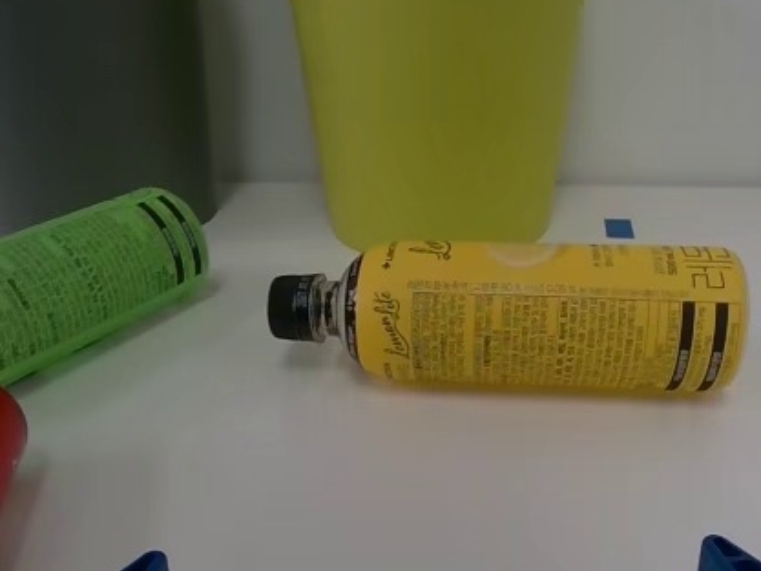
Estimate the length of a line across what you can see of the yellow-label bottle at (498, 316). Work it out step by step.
True size ≈ 20.5 cm
Edges: (268, 310), (746, 323)
Size in the image = sqrt((746 - 268)^2 + (323 - 310)^2) = 478 px
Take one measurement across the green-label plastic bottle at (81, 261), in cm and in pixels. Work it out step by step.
True size ≈ 6.3 cm
Edges: (62, 217), (113, 334)
Size in the image = sqrt((113 - 62)^2 + (334 - 217)^2) = 128 px
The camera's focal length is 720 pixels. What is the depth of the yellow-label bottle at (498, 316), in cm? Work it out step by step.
Depth = focal length * true size / size in the image = 720 * 20.5 / 478 = 30.9 cm
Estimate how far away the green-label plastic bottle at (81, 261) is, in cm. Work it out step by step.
Depth = focal length * true size / size in the image = 720 * 6.3 / 128 = 35.4 cm
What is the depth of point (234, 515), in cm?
26.3
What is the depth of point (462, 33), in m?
0.385
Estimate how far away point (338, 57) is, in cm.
40.7
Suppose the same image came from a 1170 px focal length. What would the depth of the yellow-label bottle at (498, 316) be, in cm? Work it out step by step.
Depth = focal length * true size / size in the image = 1170 * 20.5 / 478 = 50.2 cm
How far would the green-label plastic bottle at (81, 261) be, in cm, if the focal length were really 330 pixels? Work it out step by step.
Depth = focal length * true size / size in the image = 330 * 6.3 / 128 = 16.2 cm
